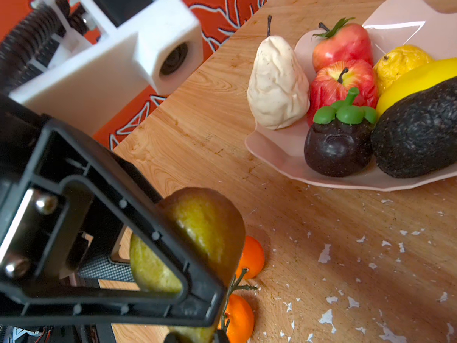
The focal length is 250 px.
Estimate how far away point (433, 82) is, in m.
0.205
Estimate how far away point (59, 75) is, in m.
0.104
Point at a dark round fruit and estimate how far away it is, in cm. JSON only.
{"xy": [337, 151], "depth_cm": 22.6}
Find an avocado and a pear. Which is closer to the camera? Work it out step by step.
Avocado: at (430, 127), depth ≈ 16.9 cm
Pear: at (279, 102), depth ≈ 26.4 cm
Compare the depths: 16.9 < 26.4
Answer: avocado
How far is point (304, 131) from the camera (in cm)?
30.2
